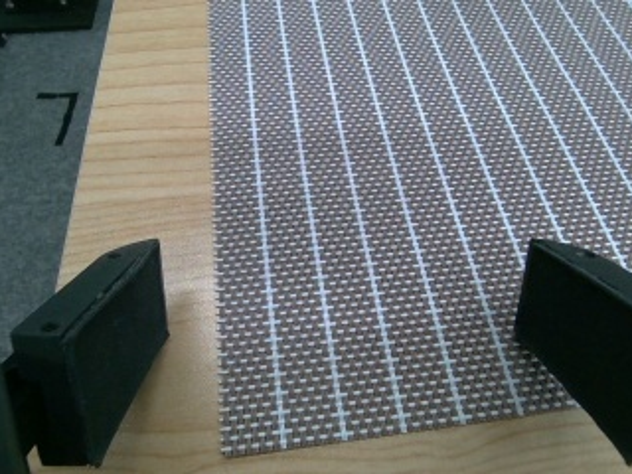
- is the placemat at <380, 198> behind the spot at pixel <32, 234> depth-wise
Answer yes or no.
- No
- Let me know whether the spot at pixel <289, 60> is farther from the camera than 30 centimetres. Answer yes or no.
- No
